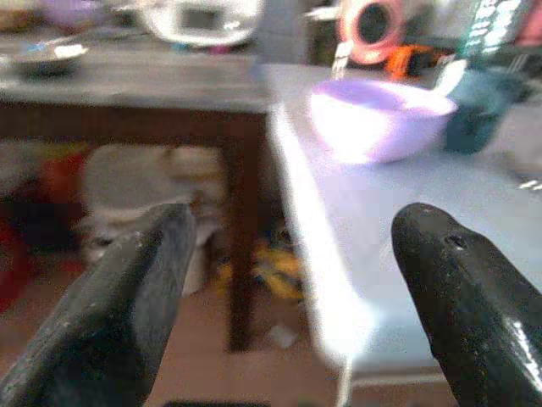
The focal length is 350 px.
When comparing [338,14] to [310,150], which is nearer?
[310,150]

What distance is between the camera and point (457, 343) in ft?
0.221

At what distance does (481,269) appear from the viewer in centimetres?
6.6

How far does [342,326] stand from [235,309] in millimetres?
660

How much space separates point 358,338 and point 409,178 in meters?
0.186

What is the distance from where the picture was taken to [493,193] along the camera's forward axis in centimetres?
31.9

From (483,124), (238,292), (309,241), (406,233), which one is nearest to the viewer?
(406,233)

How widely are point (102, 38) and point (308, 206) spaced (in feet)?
2.662

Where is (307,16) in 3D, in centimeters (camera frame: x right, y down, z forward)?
(9.4, -47.9, 88.8)

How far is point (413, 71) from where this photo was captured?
76.5 centimetres

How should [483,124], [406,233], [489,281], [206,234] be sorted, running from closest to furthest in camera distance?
[489,281]
[406,233]
[483,124]
[206,234]

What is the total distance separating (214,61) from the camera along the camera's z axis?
74.4cm

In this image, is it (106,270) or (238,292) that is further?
(238,292)

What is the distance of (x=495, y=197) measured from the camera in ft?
1.025

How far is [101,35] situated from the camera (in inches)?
33.99

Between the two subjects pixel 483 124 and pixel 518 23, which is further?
pixel 518 23

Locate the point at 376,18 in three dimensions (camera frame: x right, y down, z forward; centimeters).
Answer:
(22.9, -40.2, 75.0)

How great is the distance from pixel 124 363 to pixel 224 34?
86.8cm

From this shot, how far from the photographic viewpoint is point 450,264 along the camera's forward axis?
71mm

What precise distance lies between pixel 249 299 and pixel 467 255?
0.785 m

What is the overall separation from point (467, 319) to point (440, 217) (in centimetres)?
3.0

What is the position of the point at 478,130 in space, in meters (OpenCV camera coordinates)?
(0.221, -0.077, 0.366)

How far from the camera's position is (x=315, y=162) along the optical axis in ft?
1.148
